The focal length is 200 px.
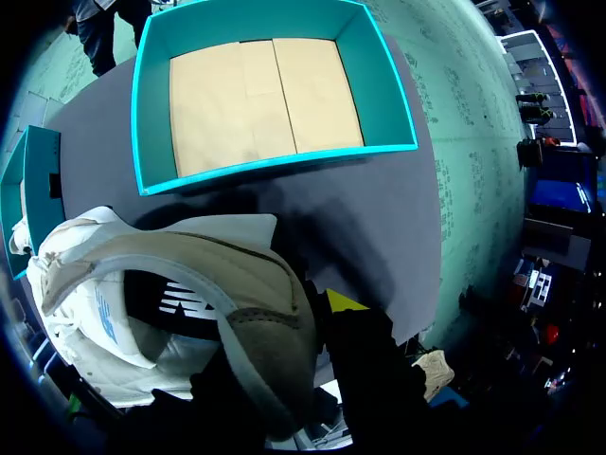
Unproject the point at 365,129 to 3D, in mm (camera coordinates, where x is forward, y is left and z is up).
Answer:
(355, -112, 174)

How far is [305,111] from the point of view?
1.083ft

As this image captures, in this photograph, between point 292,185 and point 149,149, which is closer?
point 149,149

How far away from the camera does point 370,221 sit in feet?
1.350

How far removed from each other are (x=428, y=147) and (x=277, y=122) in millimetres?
395

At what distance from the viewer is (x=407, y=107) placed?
0.790 feet

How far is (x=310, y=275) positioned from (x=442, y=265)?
76.43 inches

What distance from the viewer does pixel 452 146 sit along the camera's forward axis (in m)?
1.545

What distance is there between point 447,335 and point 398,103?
328.9 cm

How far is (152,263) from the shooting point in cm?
6.9

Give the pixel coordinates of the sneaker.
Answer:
(188, 283)

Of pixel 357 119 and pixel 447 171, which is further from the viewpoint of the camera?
pixel 447 171

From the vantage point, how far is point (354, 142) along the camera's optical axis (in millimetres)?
365

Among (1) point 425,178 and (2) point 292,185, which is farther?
(1) point 425,178

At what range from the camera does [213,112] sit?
0.283 m

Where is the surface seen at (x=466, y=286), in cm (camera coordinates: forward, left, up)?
(199.5, -218.0, -94.1)

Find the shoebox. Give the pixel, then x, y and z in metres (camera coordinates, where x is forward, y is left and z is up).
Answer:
(276,162), at (0.199, 0.033, 0.057)

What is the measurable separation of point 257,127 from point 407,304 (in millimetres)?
587

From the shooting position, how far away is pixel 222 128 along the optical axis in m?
0.292
